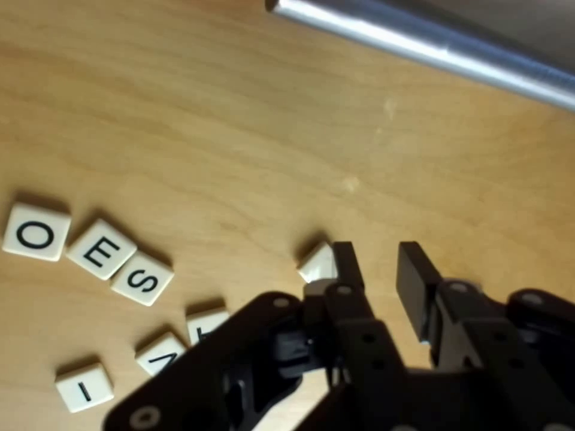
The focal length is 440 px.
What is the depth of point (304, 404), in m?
0.236
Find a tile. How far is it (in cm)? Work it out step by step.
Position in the image: (37, 225)
Edges: (30, 256), (42, 208)
Size in the image = √((42 − 30)² + (256 − 208)²) = 49 px
Actual size ≈ 1.9 cm
Distance = focal length × actual size ÷ size in the image = 440 × 1.9 ÷ 49 = 17.1 cm
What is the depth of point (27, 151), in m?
0.150
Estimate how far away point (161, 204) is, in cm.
17.2
